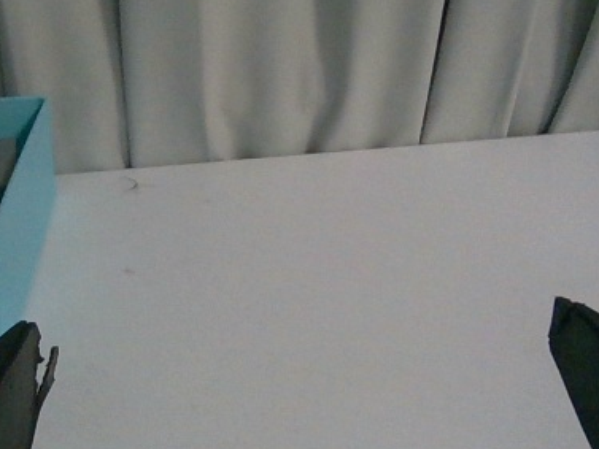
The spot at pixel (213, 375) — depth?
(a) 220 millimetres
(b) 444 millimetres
(b) 444 millimetres
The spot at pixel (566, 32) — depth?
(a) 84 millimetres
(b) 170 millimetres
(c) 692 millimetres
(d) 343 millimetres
(c) 692 millimetres
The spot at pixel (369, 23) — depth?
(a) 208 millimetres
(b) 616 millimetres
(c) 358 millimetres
(b) 616 millimetres
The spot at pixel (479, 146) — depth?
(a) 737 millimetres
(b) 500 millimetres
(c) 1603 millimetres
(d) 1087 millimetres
(a) 737 millimetres
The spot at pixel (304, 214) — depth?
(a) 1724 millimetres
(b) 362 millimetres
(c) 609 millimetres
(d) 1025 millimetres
(c) 609 millimetres
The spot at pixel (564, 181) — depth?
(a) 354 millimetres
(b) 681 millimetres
(b) 681 millimetres
